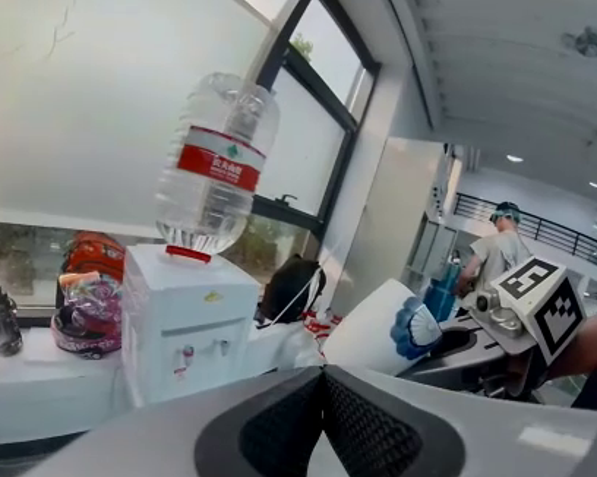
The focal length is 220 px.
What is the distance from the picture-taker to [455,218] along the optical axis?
6084 mm

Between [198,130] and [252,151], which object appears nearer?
[198,130]

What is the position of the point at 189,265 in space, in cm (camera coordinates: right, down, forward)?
(-27.4, 6.5, 53.2)

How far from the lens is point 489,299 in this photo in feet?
0.57

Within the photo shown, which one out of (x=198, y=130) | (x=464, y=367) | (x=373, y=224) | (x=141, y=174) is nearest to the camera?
(x=464, y=367)

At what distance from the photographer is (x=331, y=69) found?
4.760 ft

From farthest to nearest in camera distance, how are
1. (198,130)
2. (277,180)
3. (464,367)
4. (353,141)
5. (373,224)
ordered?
(353,141), (373,224), (277,180), (198,130), (464,367)

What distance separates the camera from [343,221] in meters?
1.66

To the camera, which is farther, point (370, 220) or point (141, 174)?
point (370, 220)

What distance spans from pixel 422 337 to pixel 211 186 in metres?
0.48

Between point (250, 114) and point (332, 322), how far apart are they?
131.2 cm

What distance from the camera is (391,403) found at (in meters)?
0.06

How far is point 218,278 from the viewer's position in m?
0.53

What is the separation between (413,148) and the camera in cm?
138.4

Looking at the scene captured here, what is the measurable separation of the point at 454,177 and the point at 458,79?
5.39m

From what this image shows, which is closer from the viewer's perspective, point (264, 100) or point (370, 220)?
point (264, 100)

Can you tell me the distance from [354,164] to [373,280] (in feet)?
2.98

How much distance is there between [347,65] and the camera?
1.56m

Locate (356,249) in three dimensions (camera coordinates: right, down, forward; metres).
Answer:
(0.417, 0.078, 1.560)

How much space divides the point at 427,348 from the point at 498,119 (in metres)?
3.10

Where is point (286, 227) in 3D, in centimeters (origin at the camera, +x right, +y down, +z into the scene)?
(-9.2, -8.1, 162.3)

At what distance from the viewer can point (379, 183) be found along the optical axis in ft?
4.97

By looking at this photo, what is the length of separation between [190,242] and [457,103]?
299.8 cm
